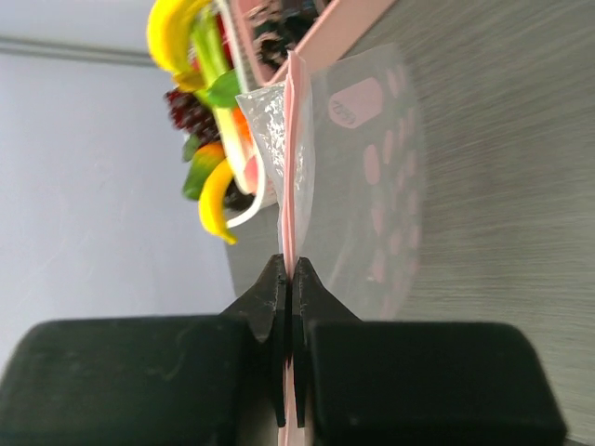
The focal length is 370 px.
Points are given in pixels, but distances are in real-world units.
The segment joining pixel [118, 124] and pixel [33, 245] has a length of 30cm.
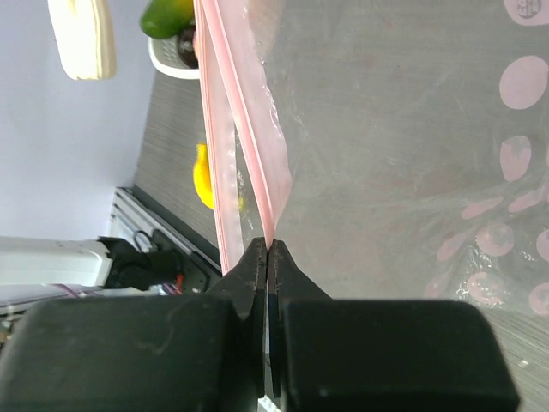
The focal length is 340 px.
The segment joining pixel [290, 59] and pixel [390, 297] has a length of 33cm.
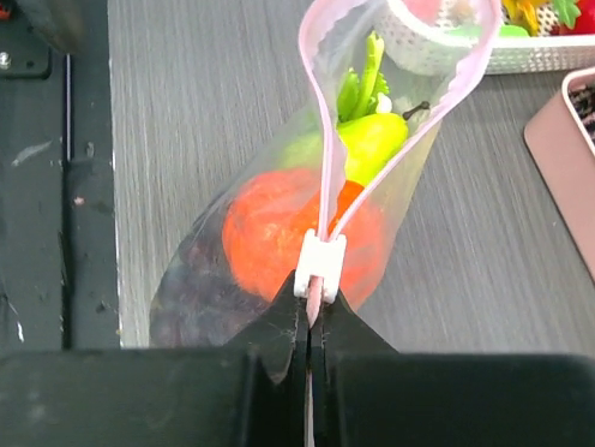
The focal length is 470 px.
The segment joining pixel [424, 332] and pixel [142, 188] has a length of 29cm.
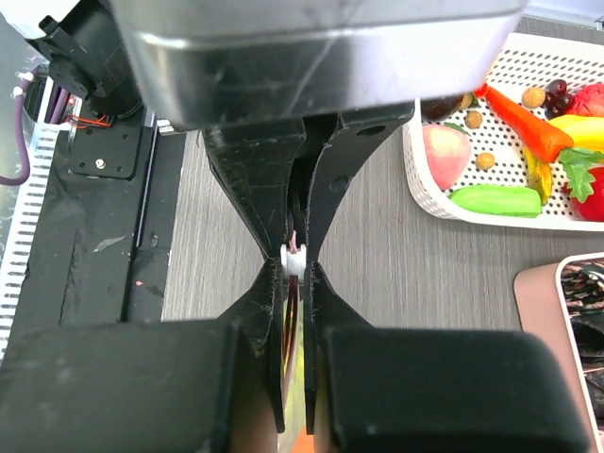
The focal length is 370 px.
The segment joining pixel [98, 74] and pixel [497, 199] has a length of 44cm.
